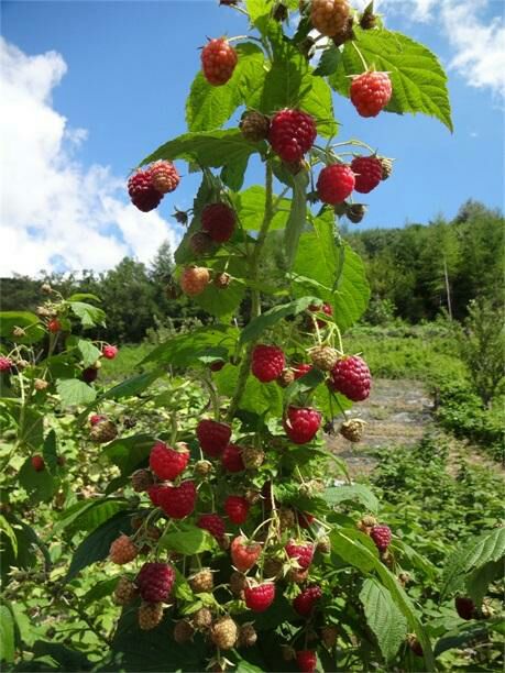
How much jaw opening does the red ripe raspberry at (292, 134) require, in mm? Answer in a sentence. -> The width of the red ripe raspberry at (292, 134) is 20 mm.
How far is the red ripe raspberry at (292, 134) from the green raspberry leaf at (402, 70), in mm? Answer in a sentence. -> Measured in 3D, the distance from the red ripe raspberry at (292, 134) to the green raspberry leaf at (402, 70) is 78 mm.
